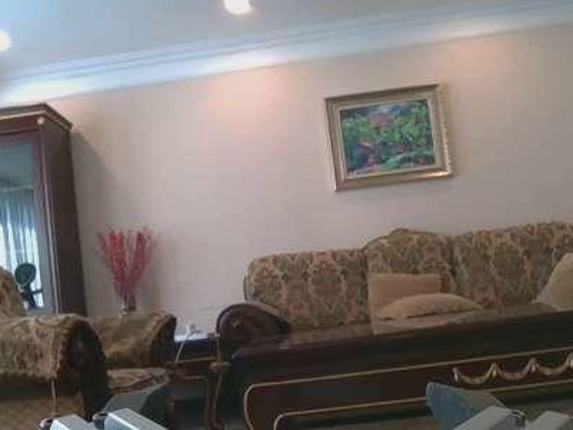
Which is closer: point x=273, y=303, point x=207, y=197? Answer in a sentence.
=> Between point x=273, y=303 and point x=207, y=197, the lens is nearest to point x=273, y=303.
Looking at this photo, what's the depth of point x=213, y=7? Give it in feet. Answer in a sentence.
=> The camera is separated from point x=213, y=7 by 11.9 ft.
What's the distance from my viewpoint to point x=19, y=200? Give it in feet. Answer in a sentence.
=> The camera depth at point x=19, y=200 is 11.6 ft.
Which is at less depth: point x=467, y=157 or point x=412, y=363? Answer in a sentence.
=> Between point x=467, y=157 and point x=412, y=363, the one closer to the camera is point x=412, y=363.
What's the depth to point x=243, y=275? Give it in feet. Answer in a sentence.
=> The camera is separated from point x=243, y=275 by 12.4 ft.
